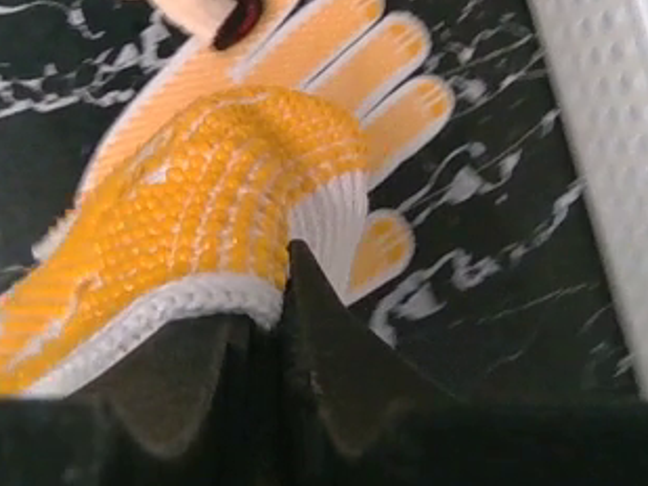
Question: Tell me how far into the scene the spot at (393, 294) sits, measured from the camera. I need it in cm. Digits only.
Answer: 40.0

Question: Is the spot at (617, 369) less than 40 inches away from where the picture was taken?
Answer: Yes

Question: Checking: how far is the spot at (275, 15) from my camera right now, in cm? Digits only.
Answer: 36.5

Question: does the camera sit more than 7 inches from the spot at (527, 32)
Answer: Yes

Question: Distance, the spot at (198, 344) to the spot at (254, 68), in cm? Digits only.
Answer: 28.5

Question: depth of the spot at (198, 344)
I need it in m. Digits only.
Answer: 0.094

